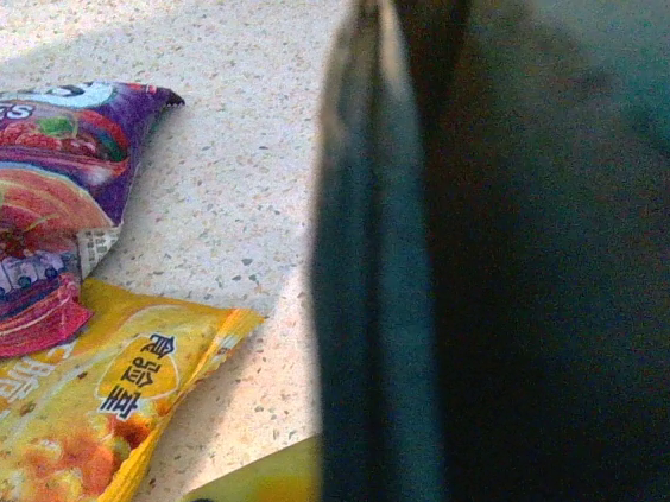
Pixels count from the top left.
Do we move right or left to line up with the yellow snack packet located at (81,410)? -> Left
How far in front of the tool tip does the yellow snack packet sit along the tool axis, ignoring sideways offset? -> 4.0 cm
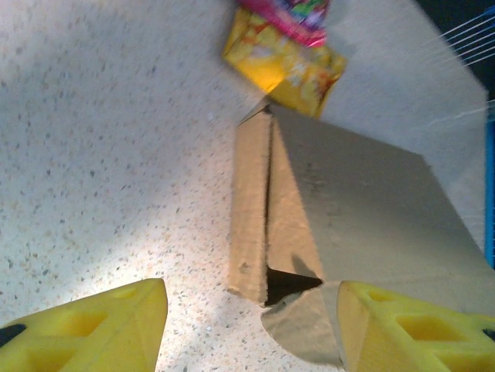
Do we move right or left to line up with the paper box located at (334,205)? -> Right
How far in front of the tool tip does the paper box located at (334,205) sit along the tool axis, ignoring sideways offset? -> 14.5 cm
